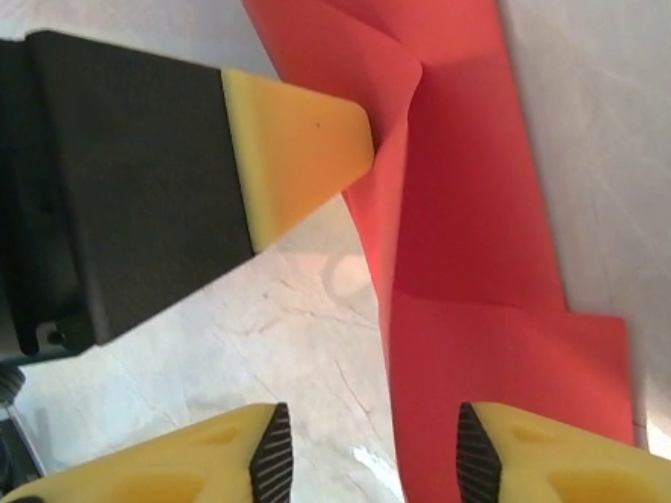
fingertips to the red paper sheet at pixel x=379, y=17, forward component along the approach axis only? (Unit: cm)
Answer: 7.3
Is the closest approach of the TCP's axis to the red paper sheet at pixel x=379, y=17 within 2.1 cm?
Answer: No
